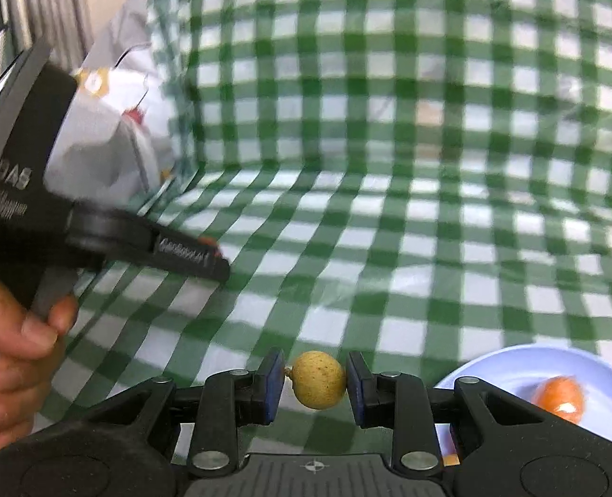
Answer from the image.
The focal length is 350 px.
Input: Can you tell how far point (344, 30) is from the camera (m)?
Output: 0.377
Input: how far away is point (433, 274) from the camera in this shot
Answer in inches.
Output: 11.5
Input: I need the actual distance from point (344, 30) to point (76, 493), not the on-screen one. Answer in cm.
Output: 46.6
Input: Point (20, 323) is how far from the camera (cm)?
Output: 10.7
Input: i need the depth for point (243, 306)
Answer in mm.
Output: 289
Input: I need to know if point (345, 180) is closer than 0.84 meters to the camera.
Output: Yes
